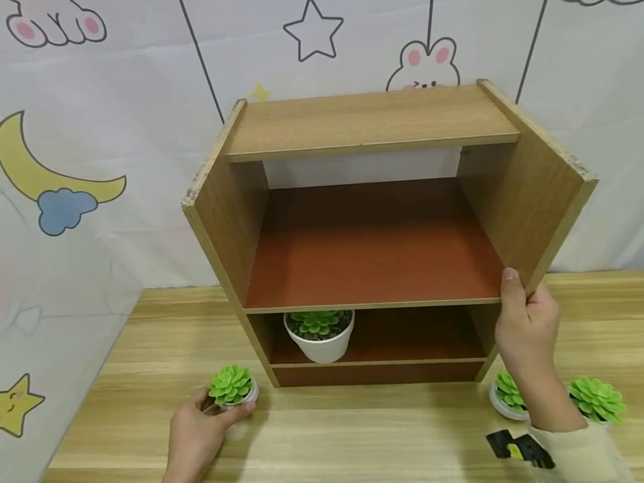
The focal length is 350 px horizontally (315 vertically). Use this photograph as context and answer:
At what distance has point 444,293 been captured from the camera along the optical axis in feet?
1.29

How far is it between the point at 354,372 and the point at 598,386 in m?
0.31

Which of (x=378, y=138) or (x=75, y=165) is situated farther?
(x=75, y=165)

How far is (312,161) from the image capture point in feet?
1.78

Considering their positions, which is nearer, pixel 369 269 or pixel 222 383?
pixel 369 269

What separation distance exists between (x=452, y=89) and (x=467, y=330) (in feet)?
1.22

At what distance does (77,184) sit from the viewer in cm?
56.7

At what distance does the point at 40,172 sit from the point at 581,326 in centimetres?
89.4

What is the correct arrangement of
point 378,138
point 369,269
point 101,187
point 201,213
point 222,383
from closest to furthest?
point 201,213 → point 378,138 → point 369,269 → point 222,383 → point 101,187

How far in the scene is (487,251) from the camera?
1.427ft

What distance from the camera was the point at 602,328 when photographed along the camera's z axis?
1.899 ft

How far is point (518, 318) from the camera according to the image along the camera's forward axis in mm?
352

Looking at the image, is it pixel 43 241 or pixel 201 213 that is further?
pixel 43 241

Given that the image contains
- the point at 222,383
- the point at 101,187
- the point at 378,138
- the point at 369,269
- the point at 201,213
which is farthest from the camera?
the point at 101,187

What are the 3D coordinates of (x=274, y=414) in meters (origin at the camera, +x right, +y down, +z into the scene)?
(-0.072, 0.289, 0.524)

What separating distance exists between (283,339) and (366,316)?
0.12 m

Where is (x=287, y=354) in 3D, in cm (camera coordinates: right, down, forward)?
(-4.9, 17.9, 49.8)

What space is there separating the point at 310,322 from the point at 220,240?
0.17 meters

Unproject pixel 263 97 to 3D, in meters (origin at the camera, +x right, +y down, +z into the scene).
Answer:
(-0.079, -0.213, 0.474)

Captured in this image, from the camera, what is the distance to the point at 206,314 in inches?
26.99

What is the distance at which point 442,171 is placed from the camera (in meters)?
0.55

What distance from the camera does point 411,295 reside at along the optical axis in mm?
394

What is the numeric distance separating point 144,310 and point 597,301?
842 mm
